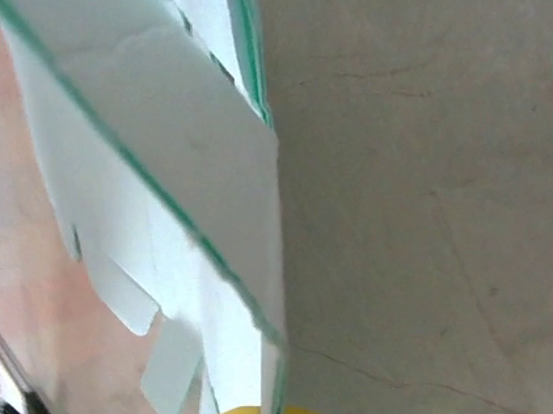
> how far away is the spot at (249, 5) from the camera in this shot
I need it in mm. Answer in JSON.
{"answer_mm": 162}
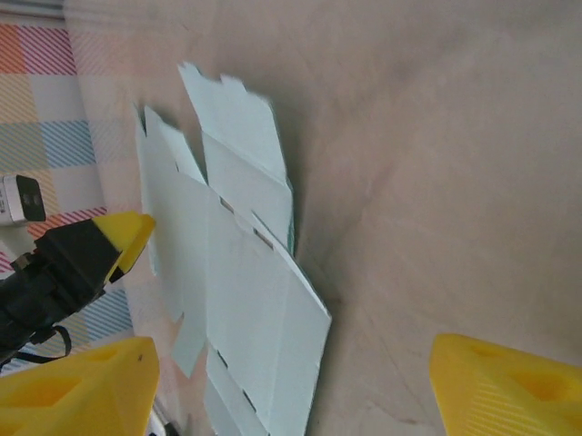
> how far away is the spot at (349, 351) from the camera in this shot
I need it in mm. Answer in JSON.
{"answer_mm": 162}
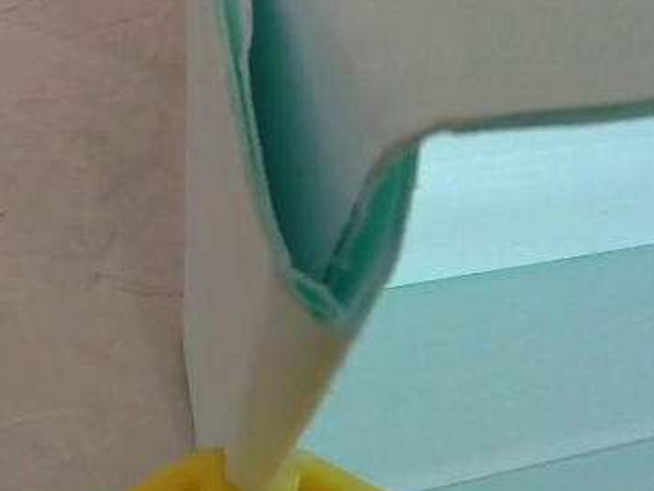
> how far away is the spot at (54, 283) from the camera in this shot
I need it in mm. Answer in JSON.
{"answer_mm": 137}
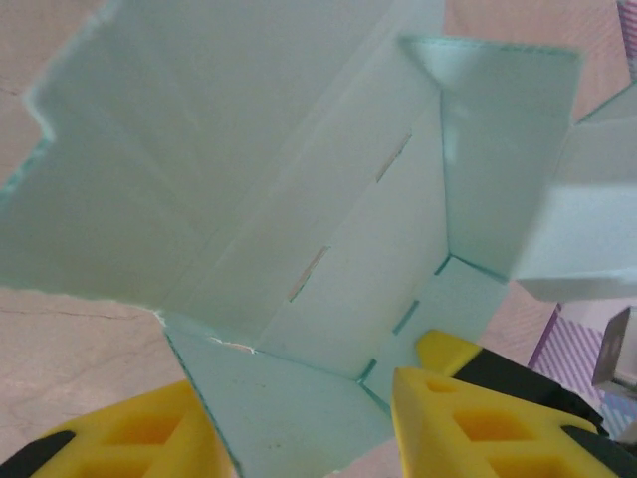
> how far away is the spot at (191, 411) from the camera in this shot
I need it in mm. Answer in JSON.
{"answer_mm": 69}
